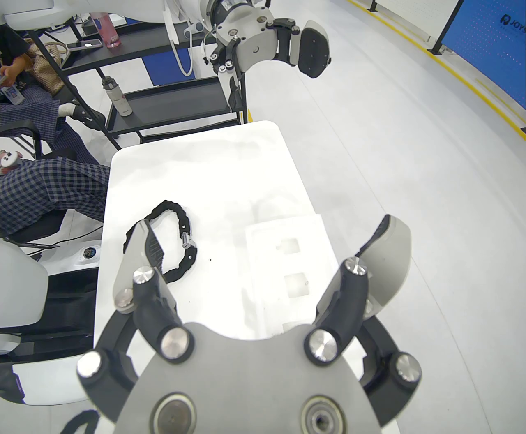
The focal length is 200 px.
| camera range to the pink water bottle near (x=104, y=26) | 78.1 centimetres. |
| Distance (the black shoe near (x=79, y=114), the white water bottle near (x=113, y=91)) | 22.9 centimetres. |
